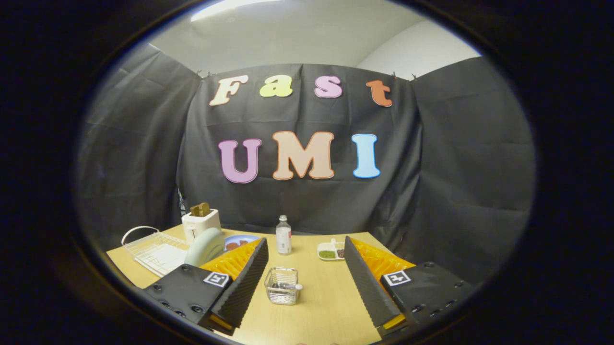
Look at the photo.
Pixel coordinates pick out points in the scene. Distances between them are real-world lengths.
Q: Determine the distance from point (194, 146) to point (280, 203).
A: The distance of point (194, 146) from point (280, 203) is about 30.6 inches.
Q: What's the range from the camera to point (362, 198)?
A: The depth of point (362, 198) is 32.8 inches.
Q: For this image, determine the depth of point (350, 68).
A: The depth of point (350, 68) is 34.1 inches.
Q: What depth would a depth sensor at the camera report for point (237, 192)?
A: In camera coordinates, point (237, 192) has a depth of 34.6 inches.
